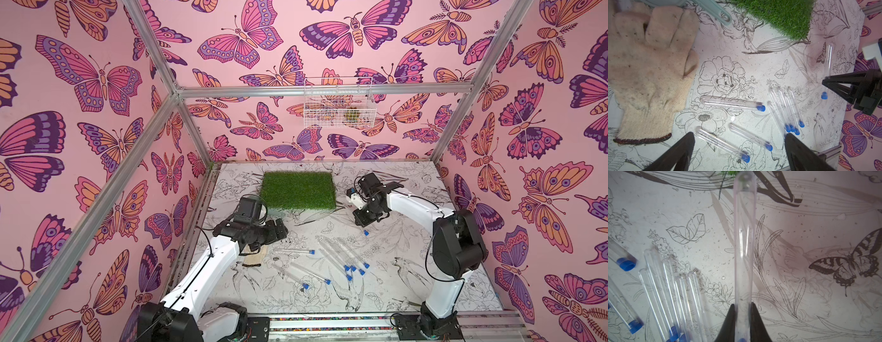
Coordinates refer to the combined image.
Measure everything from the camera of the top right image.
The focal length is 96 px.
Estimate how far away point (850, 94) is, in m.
0.246
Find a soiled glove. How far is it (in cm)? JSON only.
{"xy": [648, 71], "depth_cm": 14.4}
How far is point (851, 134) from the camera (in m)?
0.546
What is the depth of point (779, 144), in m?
0.321
